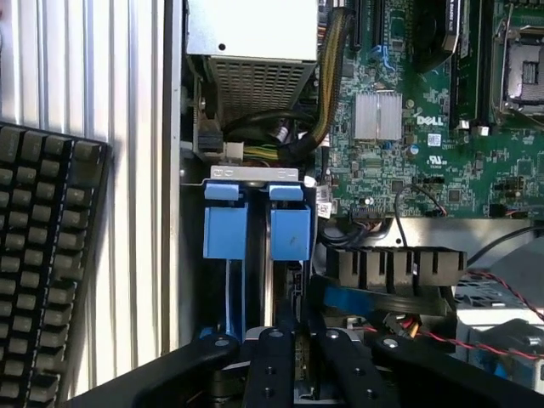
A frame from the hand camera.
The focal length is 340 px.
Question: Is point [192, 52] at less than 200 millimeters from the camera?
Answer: yes

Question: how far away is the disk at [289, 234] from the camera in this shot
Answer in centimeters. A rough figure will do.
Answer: approx. 17 centimeters

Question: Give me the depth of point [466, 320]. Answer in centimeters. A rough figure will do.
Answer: approx. 25 centimeters

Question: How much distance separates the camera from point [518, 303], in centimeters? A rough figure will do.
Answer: approx. 26 centimeters

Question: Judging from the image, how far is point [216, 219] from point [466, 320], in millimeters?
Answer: approx. 205 millimeters

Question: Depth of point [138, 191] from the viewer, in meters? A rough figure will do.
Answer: approx. 0.32 meters

